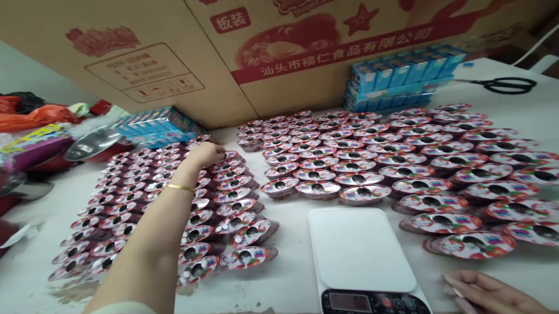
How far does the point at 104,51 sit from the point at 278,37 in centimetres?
38.1

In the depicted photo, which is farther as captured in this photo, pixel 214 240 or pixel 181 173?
pixel 214 240

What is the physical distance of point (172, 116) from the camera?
0.502m

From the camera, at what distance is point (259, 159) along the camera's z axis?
1.803ft

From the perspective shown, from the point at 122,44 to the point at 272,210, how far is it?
58.4cm

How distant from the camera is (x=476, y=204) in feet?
1.118

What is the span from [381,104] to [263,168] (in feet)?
1.400

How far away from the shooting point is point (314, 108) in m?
0.601

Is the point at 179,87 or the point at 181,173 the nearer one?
the point at 181,173

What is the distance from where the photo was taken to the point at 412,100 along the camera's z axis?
19.10 inches

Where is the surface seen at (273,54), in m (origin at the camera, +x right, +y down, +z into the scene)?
(-0.016, -0.322, 0.367)

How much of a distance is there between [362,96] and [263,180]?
40.7 cm

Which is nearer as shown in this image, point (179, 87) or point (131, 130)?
point (179, 87)

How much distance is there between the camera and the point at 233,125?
66.8 cm

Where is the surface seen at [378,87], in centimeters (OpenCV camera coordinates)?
(24.7, -23.4, 42.1)

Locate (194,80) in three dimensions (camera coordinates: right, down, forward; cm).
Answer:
(-23.2, -27.7, 41.9)

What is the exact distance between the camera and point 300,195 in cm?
43.1

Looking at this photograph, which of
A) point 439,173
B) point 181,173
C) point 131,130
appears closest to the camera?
point 181,173

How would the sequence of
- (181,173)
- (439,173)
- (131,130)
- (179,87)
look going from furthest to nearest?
(131,130) → (179,87) → (439,173) → (181,173)

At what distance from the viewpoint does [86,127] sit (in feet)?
2.468

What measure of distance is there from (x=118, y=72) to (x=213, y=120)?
303 mm

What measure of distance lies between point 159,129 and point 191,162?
0.295m

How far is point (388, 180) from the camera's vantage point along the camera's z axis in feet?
1.266
